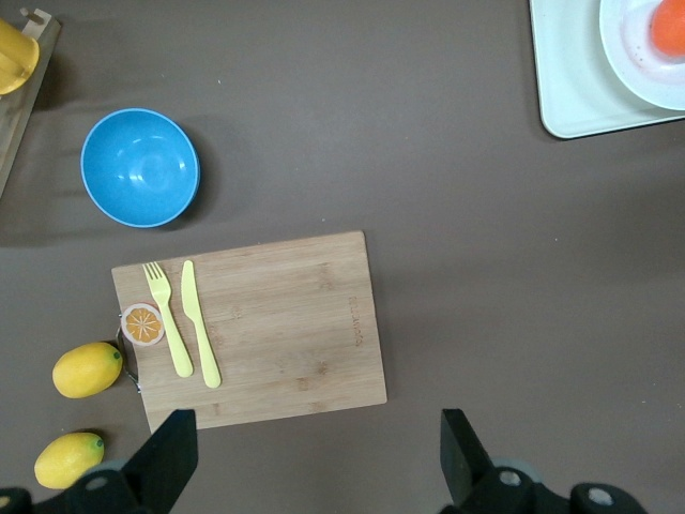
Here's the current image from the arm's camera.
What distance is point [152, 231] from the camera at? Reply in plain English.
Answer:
Measured from the camera, point [152, 231] is 537 millimetres away.
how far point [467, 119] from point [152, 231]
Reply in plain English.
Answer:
The Euclidean distance from point [467, 119] to point [152, 231] measures 428 millimetres.
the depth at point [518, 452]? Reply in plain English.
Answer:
The depth of point [518, 452] is 589 millimetres.
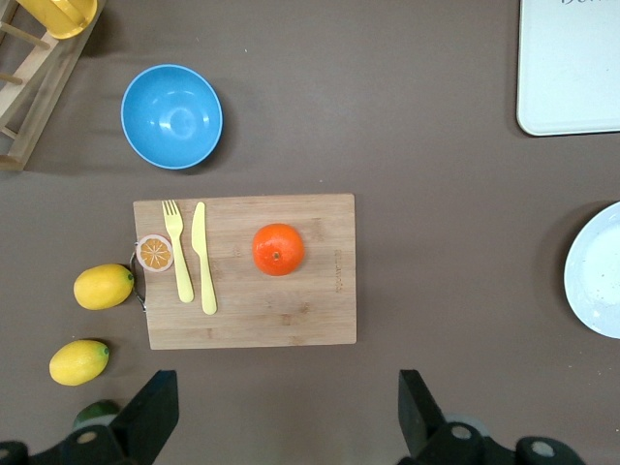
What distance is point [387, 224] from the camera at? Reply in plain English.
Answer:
Measured from the camera, point [387, 224] is 577 millimetres away.
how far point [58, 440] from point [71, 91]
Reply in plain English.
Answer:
The Euclidean distance from point [58, 440] to point [71, 91] measures 570 millimetres.
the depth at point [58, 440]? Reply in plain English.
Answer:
The depth of point [58, 440] is 633 millimetres.
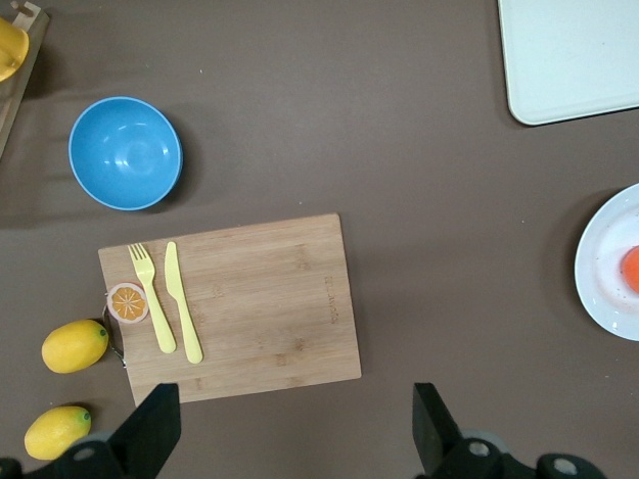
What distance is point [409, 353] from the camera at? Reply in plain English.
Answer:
Measured from the camera, point [409, 353] is 569 millimetres away.
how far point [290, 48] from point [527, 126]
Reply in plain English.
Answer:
The Euclidean distance from point [290, 48] to point [527, 126] measures 329 millimetres.
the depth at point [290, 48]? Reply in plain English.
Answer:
The depth of point [290, 48] is 510 millimetres.
